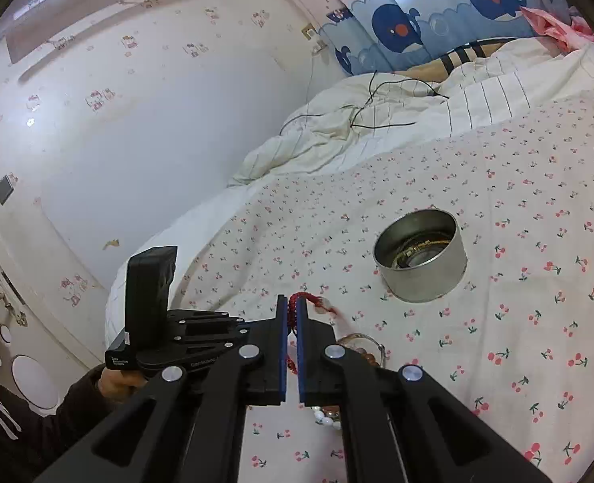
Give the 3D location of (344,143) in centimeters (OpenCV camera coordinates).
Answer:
(17.1, -34.6, 81.8)

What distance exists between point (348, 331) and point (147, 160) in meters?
0.889

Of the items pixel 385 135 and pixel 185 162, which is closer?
pixel 385 135

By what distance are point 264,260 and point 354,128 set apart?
1.946 ft

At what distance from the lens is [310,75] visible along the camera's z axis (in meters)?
1.067

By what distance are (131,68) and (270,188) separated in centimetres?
88.2

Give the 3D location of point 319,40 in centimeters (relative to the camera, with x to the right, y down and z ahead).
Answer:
(11.3, -96.4, 88.6)

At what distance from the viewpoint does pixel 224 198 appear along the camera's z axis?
741mm

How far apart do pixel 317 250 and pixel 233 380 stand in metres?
0.365

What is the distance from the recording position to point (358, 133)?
79.6 centimetres

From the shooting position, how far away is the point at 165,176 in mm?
801

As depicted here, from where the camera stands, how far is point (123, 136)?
27.42 inches

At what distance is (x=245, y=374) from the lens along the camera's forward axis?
69 mm

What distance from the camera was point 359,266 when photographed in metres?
0.326

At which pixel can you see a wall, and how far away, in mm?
(130, 134), 714 mm

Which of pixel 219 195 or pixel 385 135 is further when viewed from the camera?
pixel 219 195

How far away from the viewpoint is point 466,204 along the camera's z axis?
270mm

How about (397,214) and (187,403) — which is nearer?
(187,403)

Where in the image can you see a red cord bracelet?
[314, 301]
